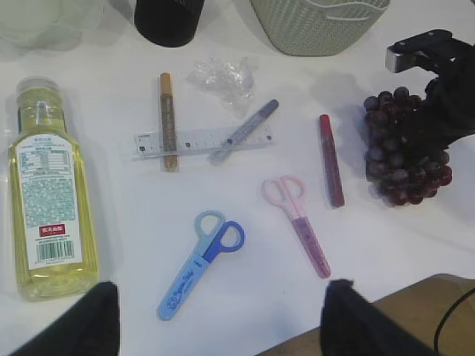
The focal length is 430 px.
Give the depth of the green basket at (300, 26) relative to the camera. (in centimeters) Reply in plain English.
From the lens, the green basket at (300, 26) is about 54.8 centimeters away.
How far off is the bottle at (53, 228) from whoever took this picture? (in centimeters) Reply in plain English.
The bottle at (53, 228) lies at roughly 33.3 centimeters from the camera.
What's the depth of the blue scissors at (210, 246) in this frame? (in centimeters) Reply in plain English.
From where the picture was taken, the blue scissors at (210, 246) is about 42.4 centimeters away.
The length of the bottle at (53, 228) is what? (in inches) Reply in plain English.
The longest side of the bottle at (53, 228) is approximately 7.9 inches.
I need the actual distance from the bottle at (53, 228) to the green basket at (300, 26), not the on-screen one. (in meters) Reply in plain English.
In the real scene, the bottle at (53, 228) and the green basket at (300, 26) are separated by 0.395 meters, point to point.
